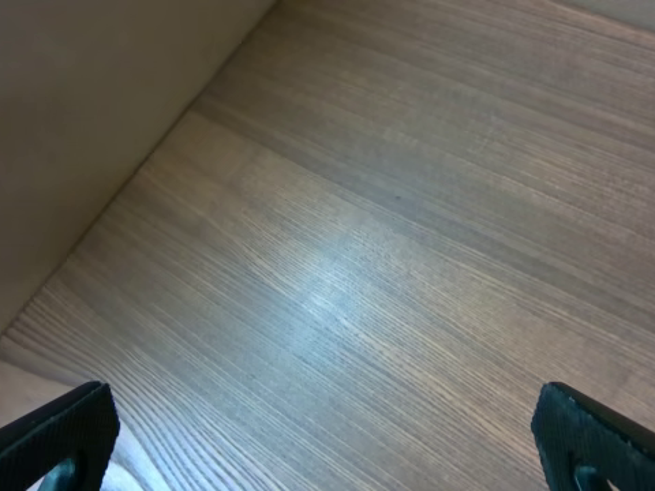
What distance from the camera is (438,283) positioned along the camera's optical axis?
0.365m

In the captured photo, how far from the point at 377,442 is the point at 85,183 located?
0.353 m

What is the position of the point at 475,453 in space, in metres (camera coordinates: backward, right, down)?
(-0.320, 0.108, 0.152)

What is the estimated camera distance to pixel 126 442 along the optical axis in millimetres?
377

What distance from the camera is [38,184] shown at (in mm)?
386

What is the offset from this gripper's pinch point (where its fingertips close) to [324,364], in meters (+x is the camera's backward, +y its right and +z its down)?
(-0.268, -0.002, 0.064)

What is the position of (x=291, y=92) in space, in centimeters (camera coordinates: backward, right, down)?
(-46.0, -3.7, -15.9)

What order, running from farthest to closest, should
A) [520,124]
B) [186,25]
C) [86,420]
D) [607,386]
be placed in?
[186,25]
[520,124]
[607,386]
[86,420]

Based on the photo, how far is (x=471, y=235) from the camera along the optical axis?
1.222 ft

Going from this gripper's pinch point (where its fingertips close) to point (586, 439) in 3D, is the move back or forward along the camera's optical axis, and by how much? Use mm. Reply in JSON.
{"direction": "back", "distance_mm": 18}

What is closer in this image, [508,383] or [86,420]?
[86,420]

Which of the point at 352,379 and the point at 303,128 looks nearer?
the point at 352,379

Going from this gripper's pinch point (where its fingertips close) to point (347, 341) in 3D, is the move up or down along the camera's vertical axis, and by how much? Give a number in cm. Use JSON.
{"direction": "down", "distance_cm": 4.5}

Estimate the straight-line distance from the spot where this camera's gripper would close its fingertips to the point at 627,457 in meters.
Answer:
0.054

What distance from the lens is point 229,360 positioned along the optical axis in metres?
0.381

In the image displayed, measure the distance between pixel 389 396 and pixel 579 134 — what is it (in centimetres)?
27.6

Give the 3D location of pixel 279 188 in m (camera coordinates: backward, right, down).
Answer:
(-0.426, -0.046, -0.054)

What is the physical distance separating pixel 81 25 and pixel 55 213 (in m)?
0.169

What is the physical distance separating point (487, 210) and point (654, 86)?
0.604 feet

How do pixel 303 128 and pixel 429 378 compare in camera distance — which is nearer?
pixel 429 378

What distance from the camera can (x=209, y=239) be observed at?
424mm

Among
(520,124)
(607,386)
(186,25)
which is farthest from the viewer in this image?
(186,25)

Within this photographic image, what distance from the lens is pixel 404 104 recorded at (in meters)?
0.427

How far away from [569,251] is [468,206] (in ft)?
0.285

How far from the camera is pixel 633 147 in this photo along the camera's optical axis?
0.367 m

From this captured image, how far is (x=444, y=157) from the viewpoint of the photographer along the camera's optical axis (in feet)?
1.314

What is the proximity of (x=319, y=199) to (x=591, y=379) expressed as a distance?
262mm
